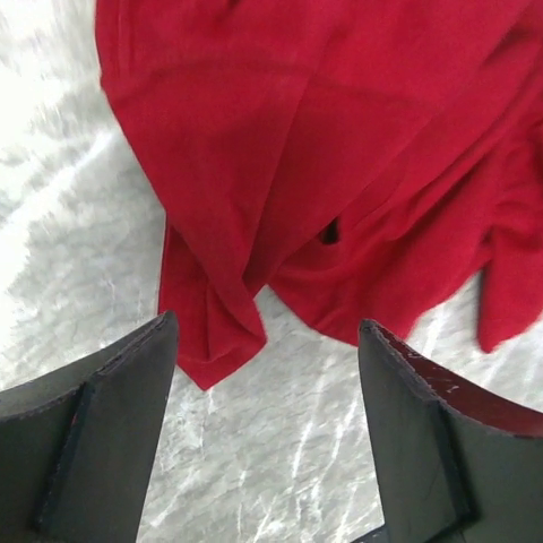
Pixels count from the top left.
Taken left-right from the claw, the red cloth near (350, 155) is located 3.5cm right.
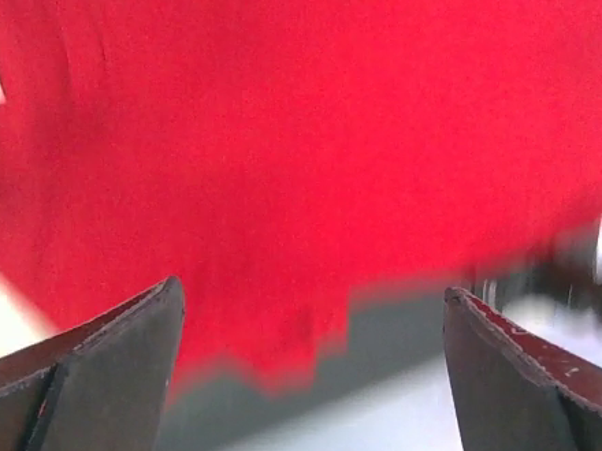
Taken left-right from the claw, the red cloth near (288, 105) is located 2.8cm left.
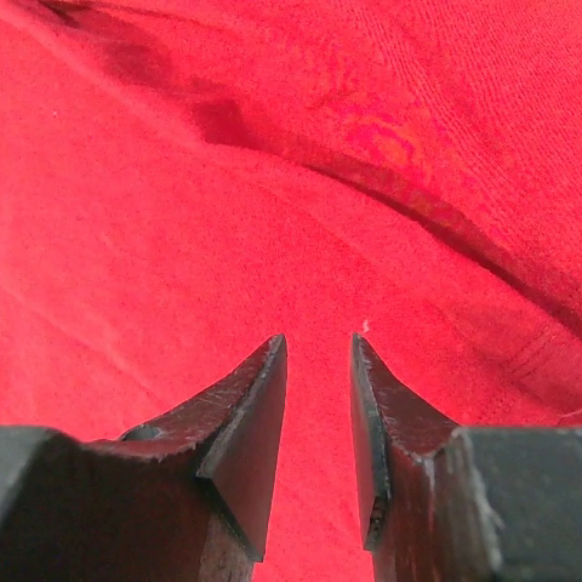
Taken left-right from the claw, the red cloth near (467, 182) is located 5.2cm right.
